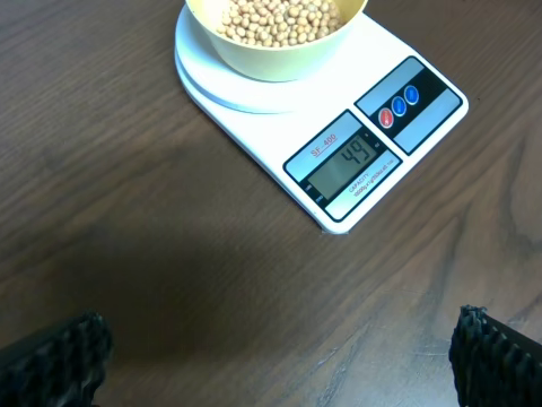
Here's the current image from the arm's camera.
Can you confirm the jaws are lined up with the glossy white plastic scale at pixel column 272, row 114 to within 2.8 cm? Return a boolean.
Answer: true
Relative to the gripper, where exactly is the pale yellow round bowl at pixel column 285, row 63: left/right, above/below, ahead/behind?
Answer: 0.1 cm right, 5.1 cm up, 16.8 cm forward
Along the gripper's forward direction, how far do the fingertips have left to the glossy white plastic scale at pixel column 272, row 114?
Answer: about 19.1 cm
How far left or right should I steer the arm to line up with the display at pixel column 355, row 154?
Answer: 5.0 cm right
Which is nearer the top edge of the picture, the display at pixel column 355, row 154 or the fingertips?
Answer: the display at pixel column 355, row 154
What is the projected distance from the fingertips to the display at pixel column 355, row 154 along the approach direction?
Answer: about 17.4 cm
